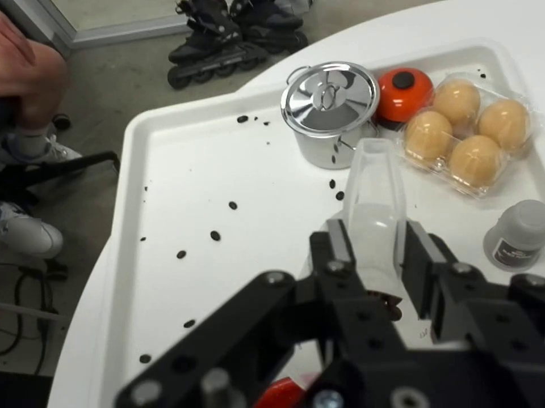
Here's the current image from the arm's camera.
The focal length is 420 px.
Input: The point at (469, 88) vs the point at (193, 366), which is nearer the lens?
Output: the point at (193, 366)
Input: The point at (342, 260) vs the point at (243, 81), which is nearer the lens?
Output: the point at (342, 260)
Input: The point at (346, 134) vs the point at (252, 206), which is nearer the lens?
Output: the point at (346, 134)
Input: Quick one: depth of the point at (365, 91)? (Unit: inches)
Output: 15.5 inches
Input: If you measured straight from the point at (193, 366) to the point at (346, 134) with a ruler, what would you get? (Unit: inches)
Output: 12.8 inches
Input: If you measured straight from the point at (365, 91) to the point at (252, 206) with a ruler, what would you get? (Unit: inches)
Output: 6.6 inches
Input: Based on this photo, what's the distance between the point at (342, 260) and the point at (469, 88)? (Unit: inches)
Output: 12.4 inches
